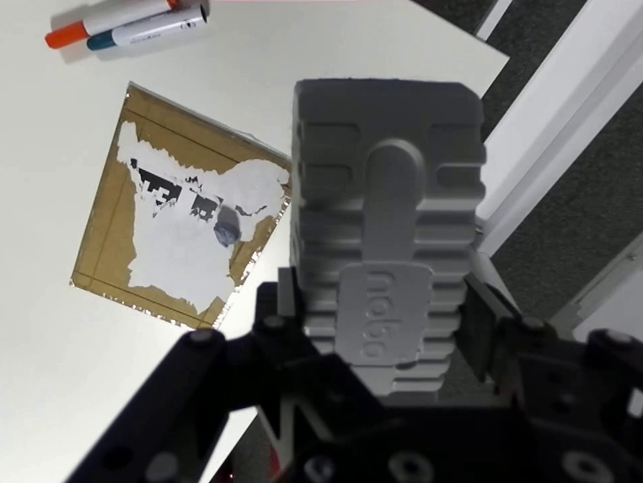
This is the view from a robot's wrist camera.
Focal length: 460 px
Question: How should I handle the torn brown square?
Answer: Lift it gently by its edges so the torn white layer doesn't peel further.

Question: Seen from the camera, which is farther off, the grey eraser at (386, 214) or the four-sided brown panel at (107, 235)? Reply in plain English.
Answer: Of the grey eraser at (386, 214) and the four-sided brown panel at (107, 235), the more distant from the viewpoint is the four-sided brown panel.

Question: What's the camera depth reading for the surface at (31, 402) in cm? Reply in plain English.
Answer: The camera sees the surface at (31, 402) at a depth of 72.1cm.

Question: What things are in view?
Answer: Two markers, a grey nobo block, a torn brown square, a white table

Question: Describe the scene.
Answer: A black gripper holds a ridged grey block marked "nobo" beside a white table. On the table are two markers and a brown square piece with torn white paper on it. Dark grey carpet shows beyond the table's edge.

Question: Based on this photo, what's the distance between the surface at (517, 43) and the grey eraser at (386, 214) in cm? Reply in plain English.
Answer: The segment joining the surface at (517, 43) and the grey eraser at (386, 214) has a length of 111.9cm.

